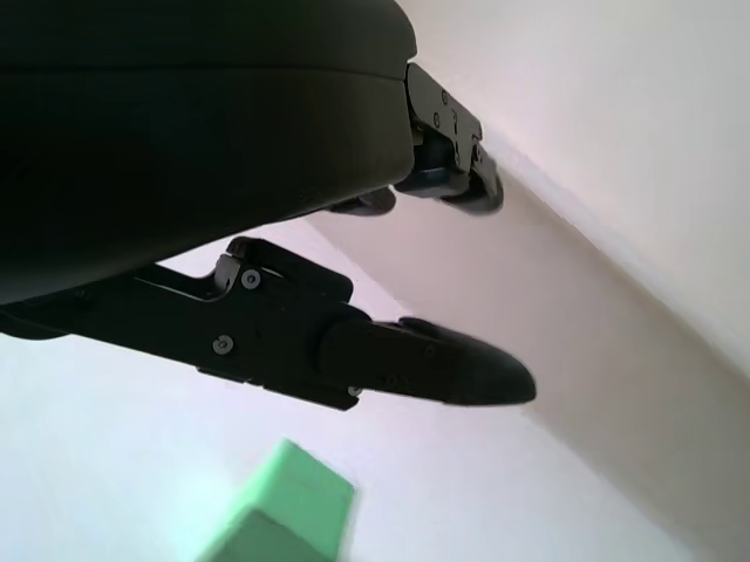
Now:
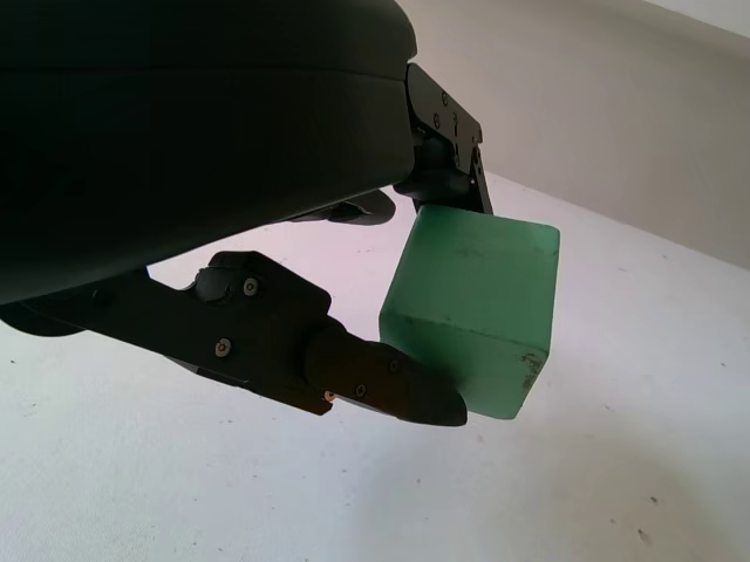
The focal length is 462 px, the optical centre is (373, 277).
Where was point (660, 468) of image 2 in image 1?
out of view
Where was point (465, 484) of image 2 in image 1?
out of view
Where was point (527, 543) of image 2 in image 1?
out of view
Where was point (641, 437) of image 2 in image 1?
out of view
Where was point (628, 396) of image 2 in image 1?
out of view
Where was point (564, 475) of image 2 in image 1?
out of view
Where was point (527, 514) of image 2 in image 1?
out of view
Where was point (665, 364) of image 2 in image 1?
out of view
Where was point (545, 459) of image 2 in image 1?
out of view
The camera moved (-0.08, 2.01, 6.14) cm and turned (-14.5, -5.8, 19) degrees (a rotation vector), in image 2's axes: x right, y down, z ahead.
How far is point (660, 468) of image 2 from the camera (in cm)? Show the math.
In image 1: out of view, so can't triangulate
Depth ≈ 22.4 cm
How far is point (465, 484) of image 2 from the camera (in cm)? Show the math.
In image 1: out of view, so can't triangulate
Depth ≈ 19.2 cm
